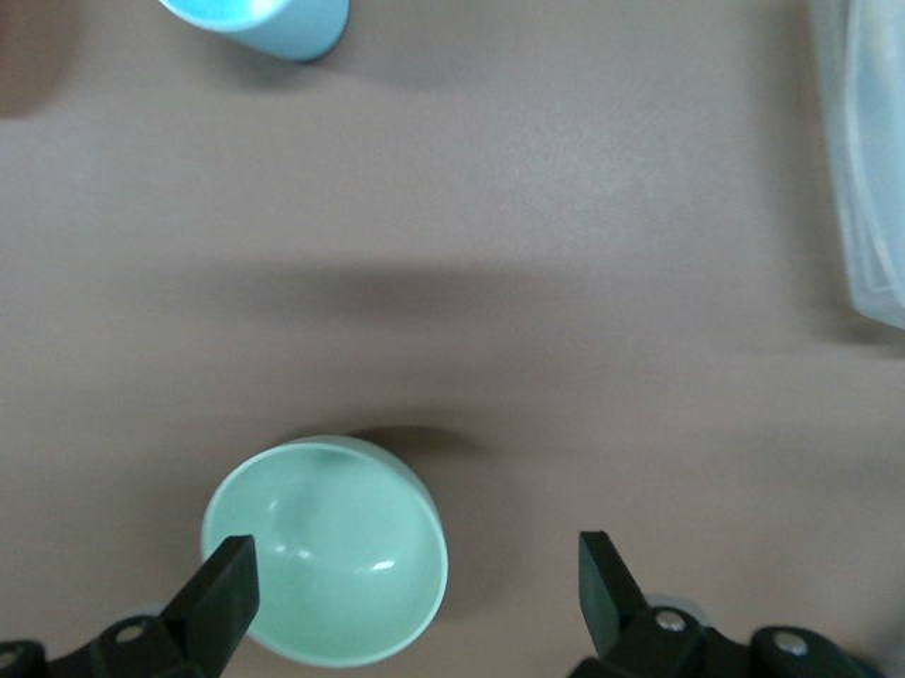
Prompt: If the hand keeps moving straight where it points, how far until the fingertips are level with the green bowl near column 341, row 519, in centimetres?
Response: 17.4 cm forward.

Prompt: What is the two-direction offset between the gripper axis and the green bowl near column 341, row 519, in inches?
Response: 2.4 in to the left and 2.9 in down.

